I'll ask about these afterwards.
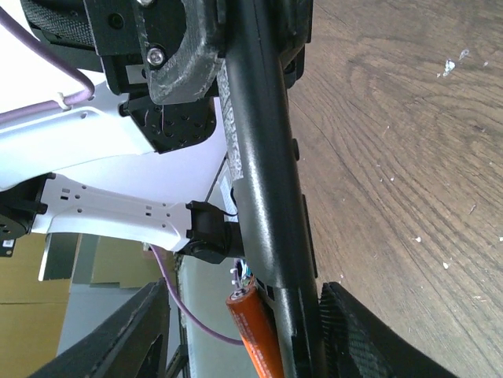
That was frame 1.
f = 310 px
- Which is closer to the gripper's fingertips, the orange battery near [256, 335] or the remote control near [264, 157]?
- The orange battery.
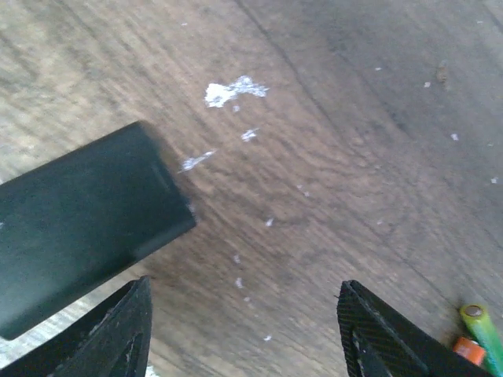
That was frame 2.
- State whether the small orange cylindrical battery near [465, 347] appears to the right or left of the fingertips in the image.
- Right.
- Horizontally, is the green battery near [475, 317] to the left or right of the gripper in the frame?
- Right.
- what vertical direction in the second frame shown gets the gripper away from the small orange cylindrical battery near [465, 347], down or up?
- Up.
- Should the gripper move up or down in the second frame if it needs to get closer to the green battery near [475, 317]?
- Down.
